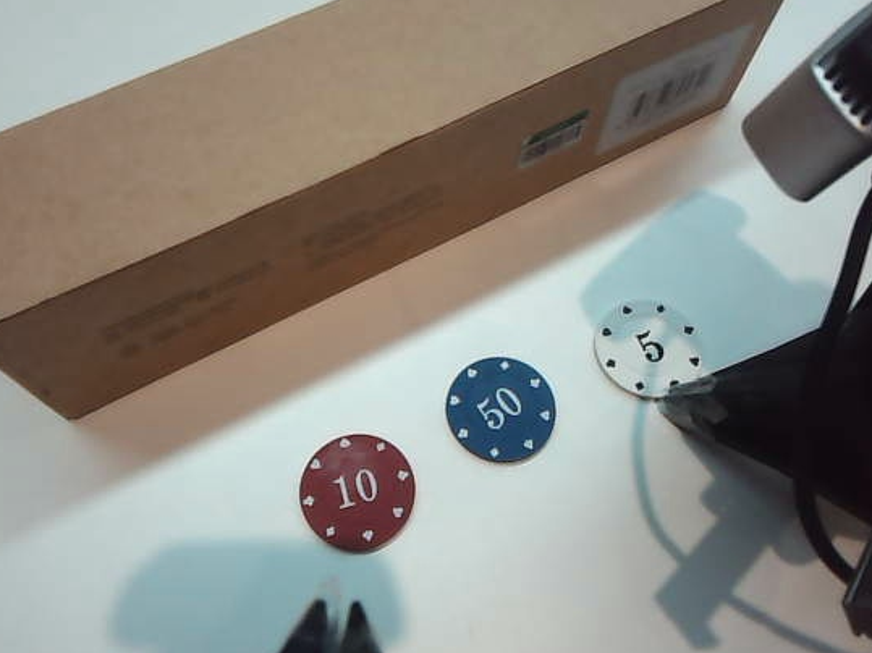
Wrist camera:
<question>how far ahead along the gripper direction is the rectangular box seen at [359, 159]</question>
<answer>15.5 centimetres.</answer>
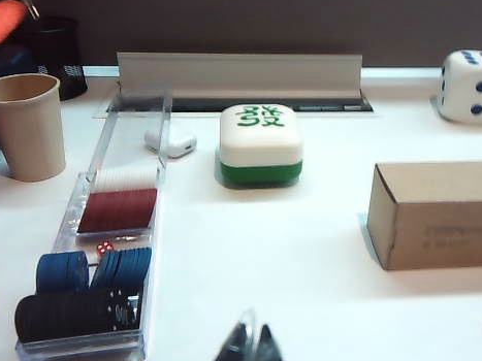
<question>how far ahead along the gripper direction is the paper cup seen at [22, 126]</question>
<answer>33.9 centimetres.</answer>
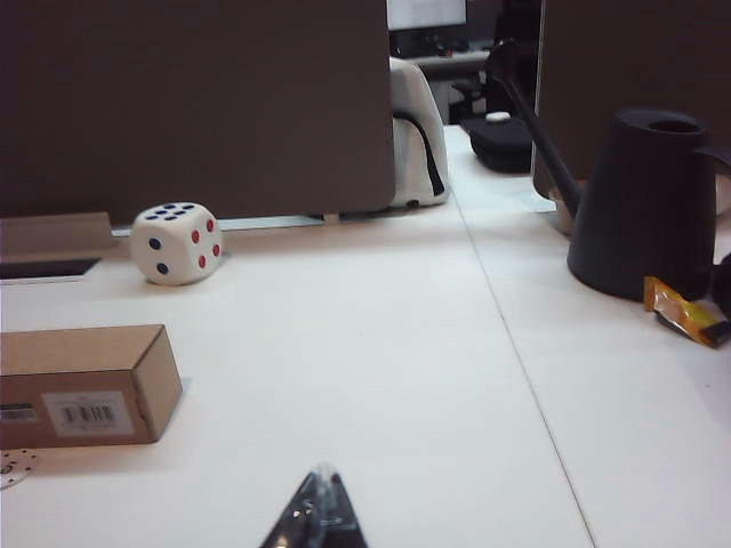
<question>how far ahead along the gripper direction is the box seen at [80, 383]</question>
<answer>21.3 centimetres.</answer>
